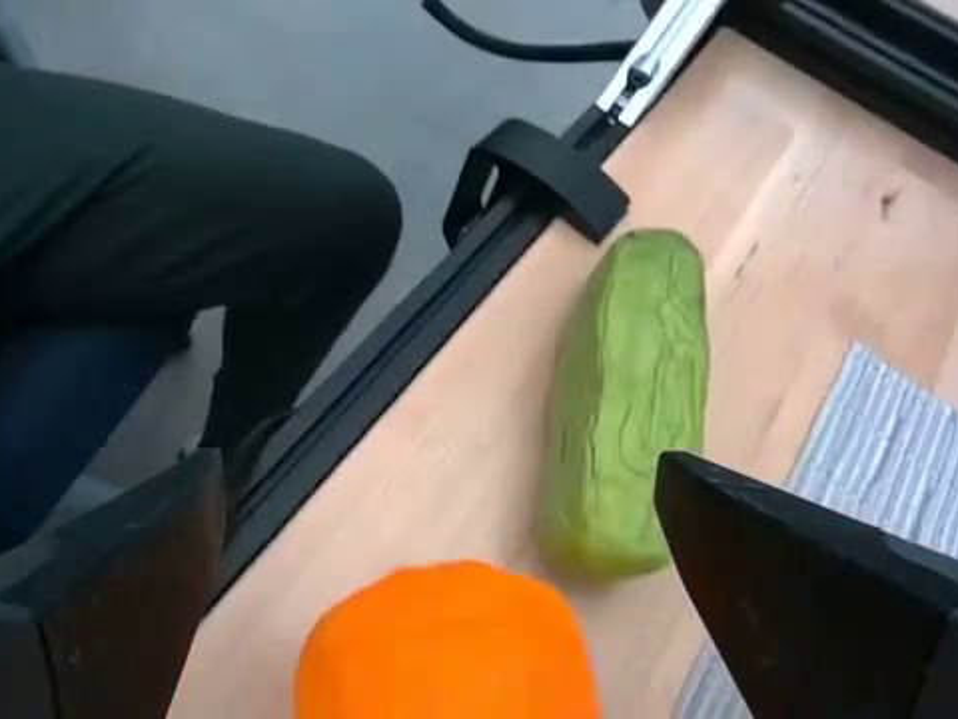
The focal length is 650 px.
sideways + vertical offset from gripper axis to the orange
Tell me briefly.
Roughly 0.0 inches left and 1.2 inches down.

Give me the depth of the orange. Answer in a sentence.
It's roughly 4.5 inches from the lens.

